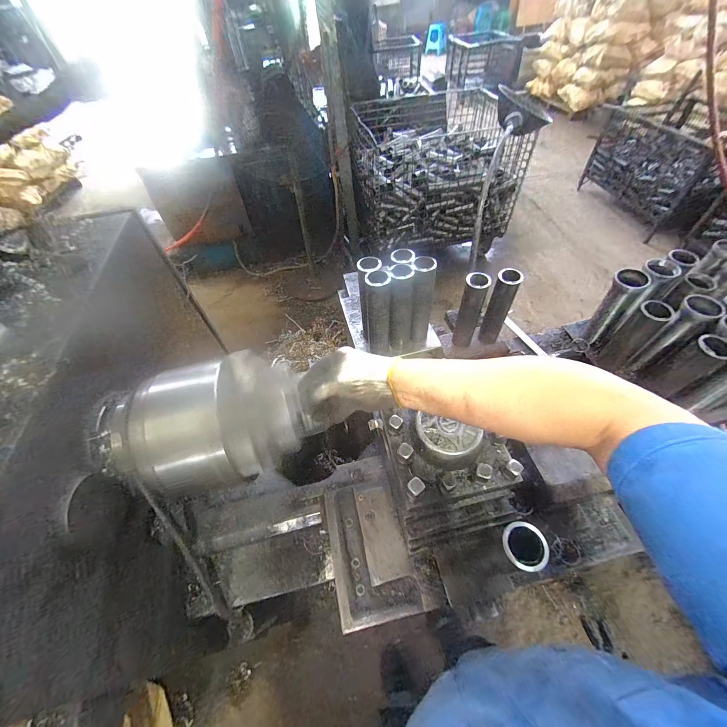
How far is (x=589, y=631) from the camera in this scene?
0.429 metres

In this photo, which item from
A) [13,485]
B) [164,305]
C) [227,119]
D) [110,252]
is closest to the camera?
[13,485]

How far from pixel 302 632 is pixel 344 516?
90.0 centimetres

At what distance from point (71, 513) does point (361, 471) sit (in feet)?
1.376

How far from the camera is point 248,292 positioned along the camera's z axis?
240.9cm

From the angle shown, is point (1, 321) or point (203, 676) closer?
point (1, 321)

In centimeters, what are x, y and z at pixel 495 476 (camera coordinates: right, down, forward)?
(16.8, 14.4, 39.5)

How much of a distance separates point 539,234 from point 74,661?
9.738 feet

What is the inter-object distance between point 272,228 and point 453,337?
6.252 ft

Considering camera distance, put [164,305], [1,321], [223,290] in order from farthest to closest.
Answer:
[223,290]
[164,305]
[1,321]

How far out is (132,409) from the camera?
1.390 feet

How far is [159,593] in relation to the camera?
496mm

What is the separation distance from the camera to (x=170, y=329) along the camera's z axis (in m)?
0.715

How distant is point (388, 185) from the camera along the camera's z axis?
1733 mm

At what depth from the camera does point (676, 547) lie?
0.661ft

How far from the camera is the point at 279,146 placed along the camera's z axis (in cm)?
182.5

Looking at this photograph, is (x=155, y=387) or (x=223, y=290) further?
(x=223, y=290)

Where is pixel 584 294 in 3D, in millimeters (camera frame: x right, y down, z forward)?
(1361, -422, 1907)

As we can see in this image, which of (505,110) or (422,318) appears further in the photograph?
(505,110)

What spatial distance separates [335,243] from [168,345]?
178.2 cm

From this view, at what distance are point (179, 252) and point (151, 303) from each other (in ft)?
5.761

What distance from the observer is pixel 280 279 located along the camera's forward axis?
85.79 inches

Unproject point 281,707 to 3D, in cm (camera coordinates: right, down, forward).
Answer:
(-26.5, 111.4, 100.5)
